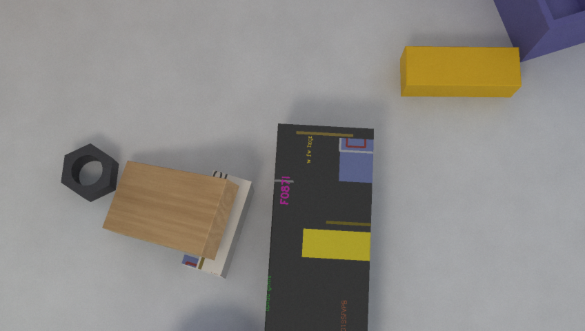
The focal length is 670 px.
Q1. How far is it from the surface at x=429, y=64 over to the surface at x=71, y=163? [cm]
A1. 29.7

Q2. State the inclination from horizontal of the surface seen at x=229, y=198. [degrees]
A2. 59

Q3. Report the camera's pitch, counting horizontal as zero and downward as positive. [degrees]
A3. 77

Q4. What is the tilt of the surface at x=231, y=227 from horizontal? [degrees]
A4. 1

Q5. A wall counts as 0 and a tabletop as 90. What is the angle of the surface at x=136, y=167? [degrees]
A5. 59

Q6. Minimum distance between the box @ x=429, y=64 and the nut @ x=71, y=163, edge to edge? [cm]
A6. 24.2

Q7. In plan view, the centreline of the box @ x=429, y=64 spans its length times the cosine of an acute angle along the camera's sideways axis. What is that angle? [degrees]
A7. 1

